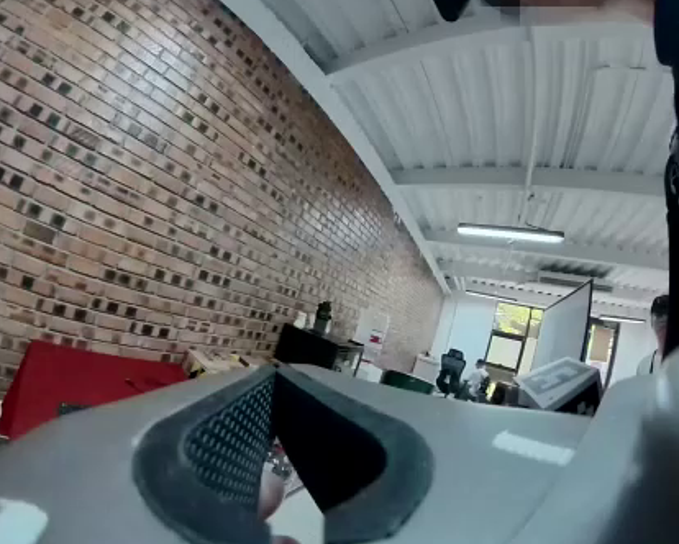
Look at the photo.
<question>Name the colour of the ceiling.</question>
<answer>White</answer>
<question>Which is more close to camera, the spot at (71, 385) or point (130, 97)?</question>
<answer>spot at (71, 385)</answer>
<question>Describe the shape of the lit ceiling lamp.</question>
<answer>Long and narrow, like a bar</answer>
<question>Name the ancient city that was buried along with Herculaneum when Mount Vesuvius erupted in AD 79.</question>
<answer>The city was Pompeii.</answer>
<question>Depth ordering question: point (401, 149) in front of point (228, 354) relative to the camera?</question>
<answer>No.</answer>
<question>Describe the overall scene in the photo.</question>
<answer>The view is of a large indoor room with a patterned brick wall on the left and a white ceiling with beams overhead. A dark gripper is in the foreground in front of a pale surface, with a red object on the left. People, windows and a large white panel can be seen towards the back of the room.</answer>
